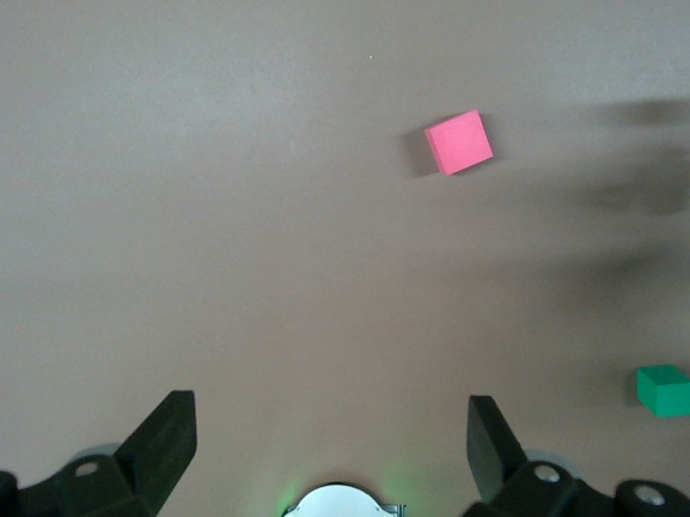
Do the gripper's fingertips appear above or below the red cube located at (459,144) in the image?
below

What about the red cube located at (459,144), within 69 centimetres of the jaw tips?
yes

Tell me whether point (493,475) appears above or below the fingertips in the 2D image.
below

